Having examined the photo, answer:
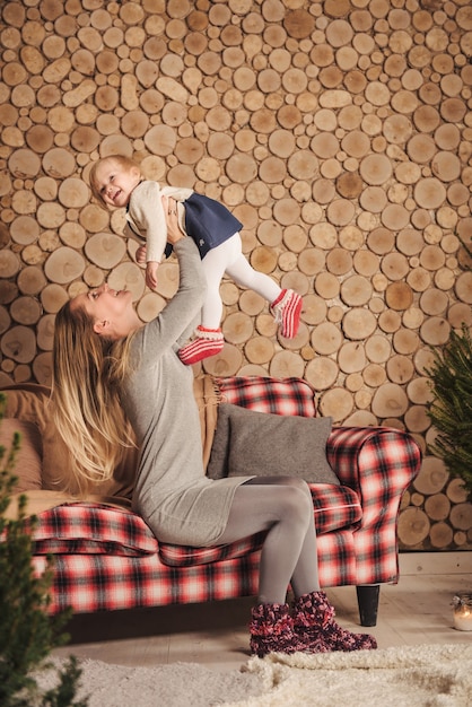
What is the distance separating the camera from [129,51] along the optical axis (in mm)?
3404

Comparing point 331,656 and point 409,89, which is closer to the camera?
point 331,656

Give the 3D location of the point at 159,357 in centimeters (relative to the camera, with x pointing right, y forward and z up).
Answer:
(-22, 224, -1)

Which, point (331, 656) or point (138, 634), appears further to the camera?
point (138, 634)

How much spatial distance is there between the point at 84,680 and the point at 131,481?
836 millimetres

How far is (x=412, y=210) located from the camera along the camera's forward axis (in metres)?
3.52

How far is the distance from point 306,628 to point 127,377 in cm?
88

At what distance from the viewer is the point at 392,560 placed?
2.55 meters

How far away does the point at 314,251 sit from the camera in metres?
3.44

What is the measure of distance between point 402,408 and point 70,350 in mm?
1720

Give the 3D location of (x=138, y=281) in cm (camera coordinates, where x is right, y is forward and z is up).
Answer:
(-43, 335, 32)

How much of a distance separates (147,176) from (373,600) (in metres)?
2.00

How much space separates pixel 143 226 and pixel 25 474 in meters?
0.95

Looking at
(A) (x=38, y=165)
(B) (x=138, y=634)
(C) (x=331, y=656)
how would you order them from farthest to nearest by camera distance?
(A) (x=38, y=165) → (B) (x=138, y=634) → (C) (x=331, y=656)

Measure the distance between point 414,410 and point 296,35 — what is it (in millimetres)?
1799

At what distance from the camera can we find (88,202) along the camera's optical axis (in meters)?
3.35

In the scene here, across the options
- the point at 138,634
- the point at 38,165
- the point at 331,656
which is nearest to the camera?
the point at 331,656

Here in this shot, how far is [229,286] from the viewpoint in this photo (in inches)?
133

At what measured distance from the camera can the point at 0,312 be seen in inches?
129

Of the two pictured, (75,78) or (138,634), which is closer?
(138,634)

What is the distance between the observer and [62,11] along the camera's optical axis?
338cm

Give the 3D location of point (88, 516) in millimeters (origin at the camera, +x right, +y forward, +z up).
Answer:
(-431, 2223, -477)

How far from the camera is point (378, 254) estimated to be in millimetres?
3490
